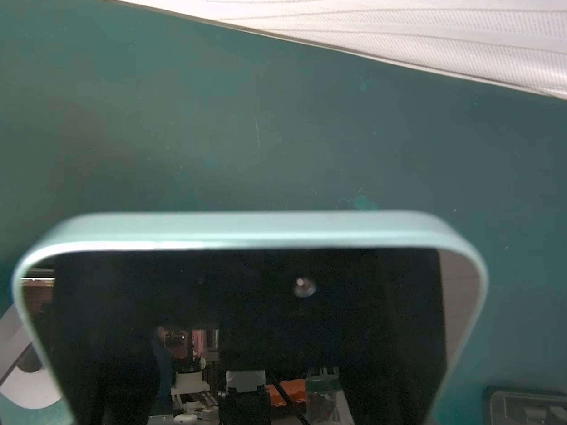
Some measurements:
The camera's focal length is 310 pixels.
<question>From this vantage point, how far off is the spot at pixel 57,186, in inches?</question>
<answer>about 10.5 inches</answer>
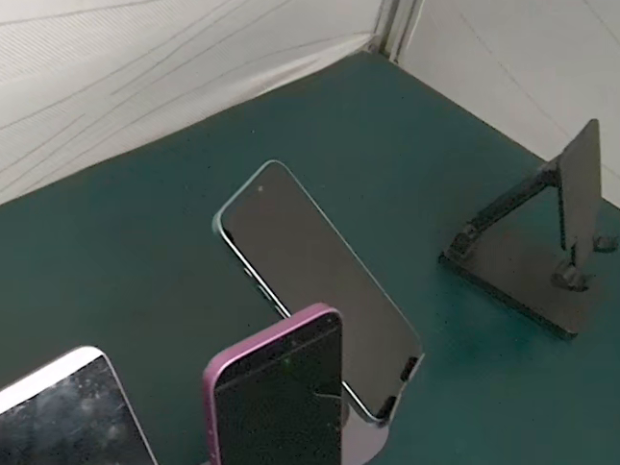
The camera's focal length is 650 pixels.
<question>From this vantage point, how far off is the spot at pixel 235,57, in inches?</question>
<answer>about 26.1 inches</answer>
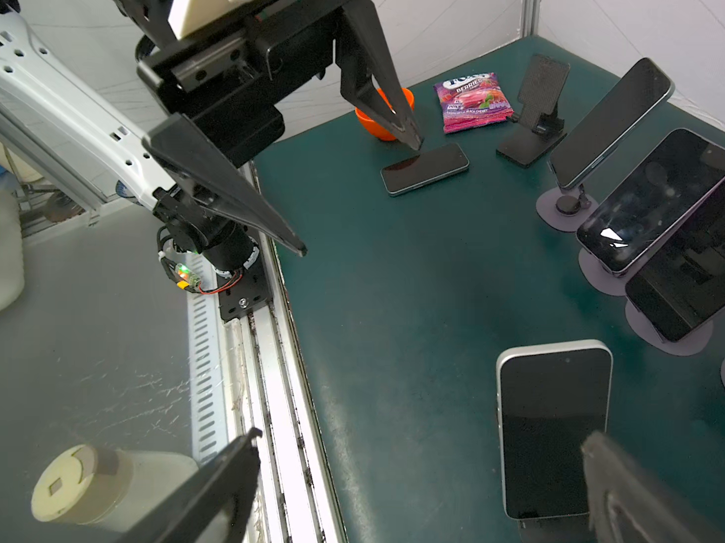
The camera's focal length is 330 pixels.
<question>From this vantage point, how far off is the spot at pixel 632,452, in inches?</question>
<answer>about 10.9 inches</answer>
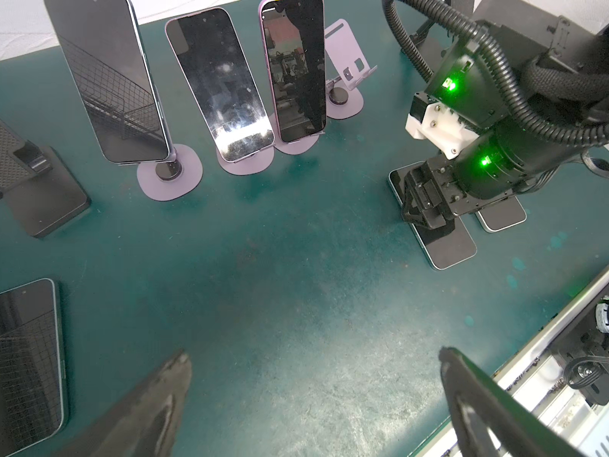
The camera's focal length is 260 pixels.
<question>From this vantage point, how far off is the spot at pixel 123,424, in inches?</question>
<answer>about 2.6 inches</answer>
